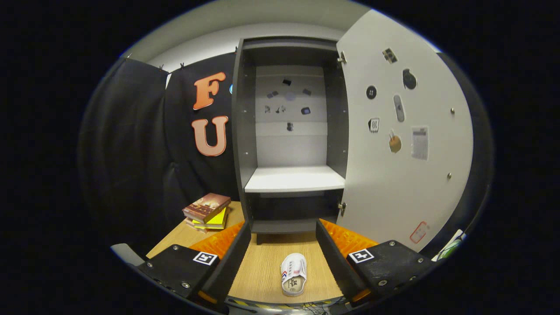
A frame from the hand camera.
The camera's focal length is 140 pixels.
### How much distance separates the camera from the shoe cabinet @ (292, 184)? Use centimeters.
44.5

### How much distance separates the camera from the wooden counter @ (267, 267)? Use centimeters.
36.7

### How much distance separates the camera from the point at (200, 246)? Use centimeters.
8.2

